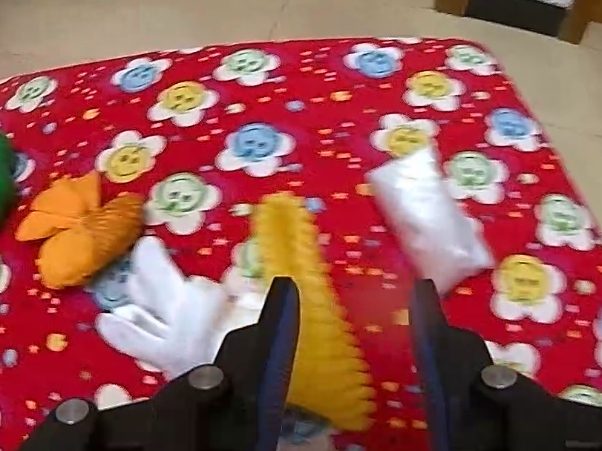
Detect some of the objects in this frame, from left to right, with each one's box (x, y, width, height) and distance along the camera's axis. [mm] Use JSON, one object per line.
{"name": "white plush toy", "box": [96, 236, 168, 142], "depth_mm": 144}
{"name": "yellow corn toy", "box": [252, 192, 123, 239], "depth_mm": 142}
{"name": "white plastic packet", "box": [367, 145, 127, 149], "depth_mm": 193}

